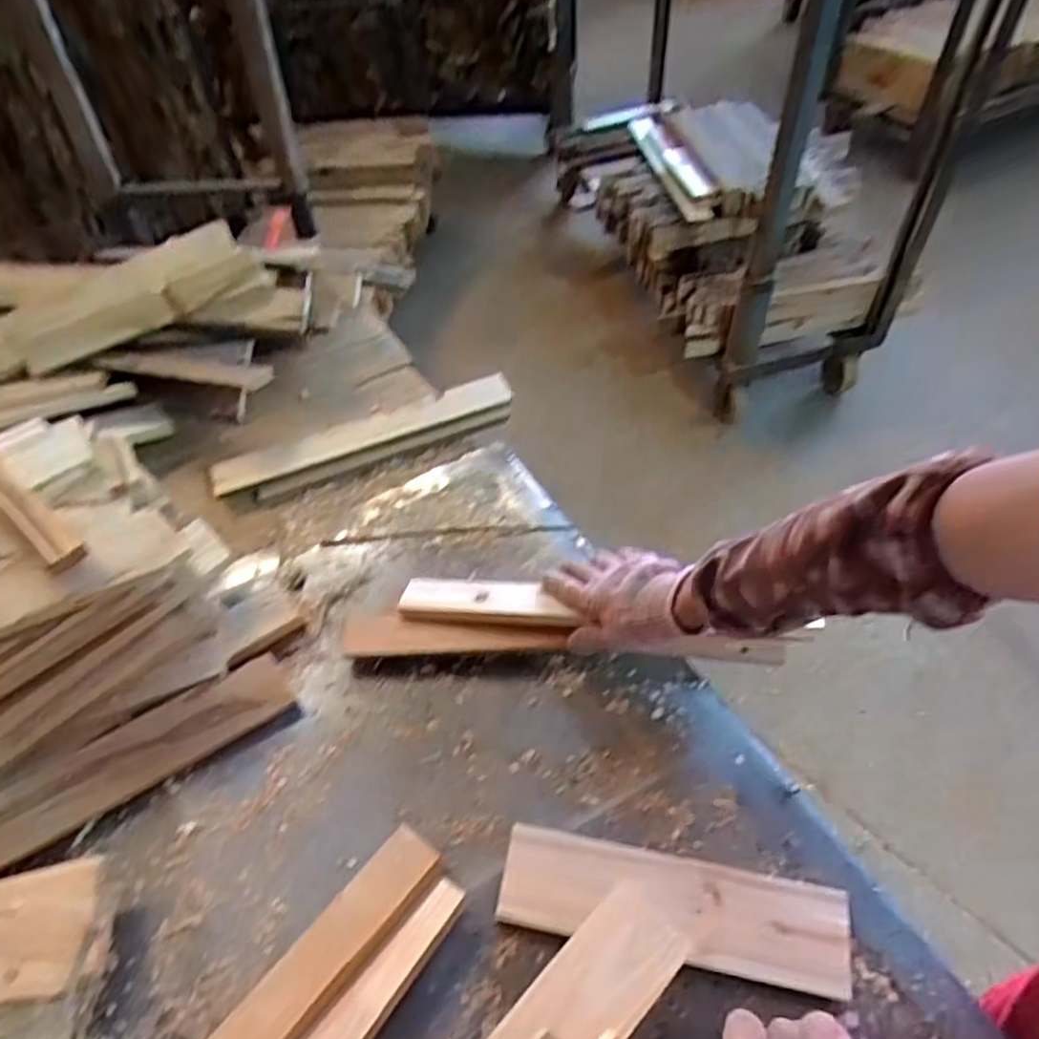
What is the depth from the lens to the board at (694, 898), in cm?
58.2
